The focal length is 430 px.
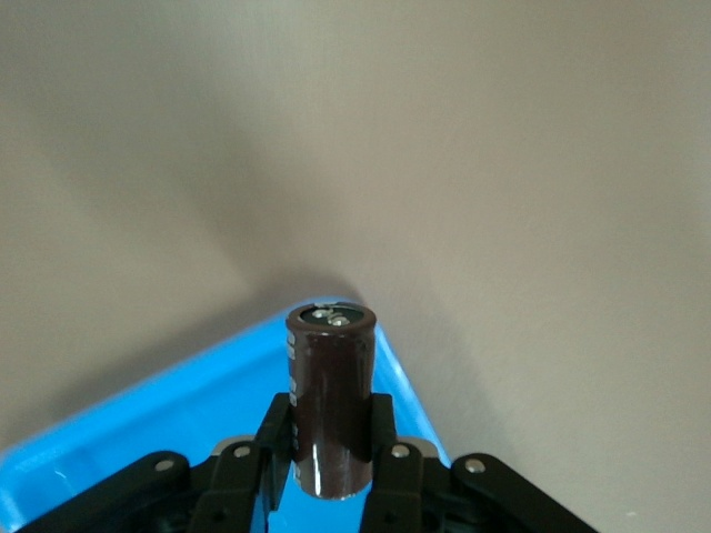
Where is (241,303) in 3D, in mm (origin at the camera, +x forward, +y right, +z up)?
(270, -74, -20)

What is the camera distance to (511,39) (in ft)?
0.812

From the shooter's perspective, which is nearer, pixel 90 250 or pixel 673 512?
pixel 90 250

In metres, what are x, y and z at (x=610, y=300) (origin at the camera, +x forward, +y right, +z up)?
(0.279, 0.164, -0.019)

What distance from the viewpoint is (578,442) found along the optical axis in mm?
297

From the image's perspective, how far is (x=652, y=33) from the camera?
0.250m

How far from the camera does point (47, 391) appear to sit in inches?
10.86

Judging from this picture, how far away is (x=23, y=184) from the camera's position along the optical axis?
252mm

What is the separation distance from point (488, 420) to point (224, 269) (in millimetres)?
201

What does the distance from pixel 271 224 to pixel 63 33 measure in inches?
6.07

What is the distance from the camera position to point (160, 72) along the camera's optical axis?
9.60 inches

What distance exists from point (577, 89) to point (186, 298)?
269mm

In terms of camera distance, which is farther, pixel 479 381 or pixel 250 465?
pixel 479 381

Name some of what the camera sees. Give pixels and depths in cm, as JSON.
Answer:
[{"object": "dark electrolytic capacitor", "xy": [331, 400], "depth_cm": 13.5}]

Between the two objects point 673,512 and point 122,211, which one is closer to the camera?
point 122,211

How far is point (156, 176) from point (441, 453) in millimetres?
243

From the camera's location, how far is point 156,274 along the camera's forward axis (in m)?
0.265

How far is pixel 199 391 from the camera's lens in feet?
0.908
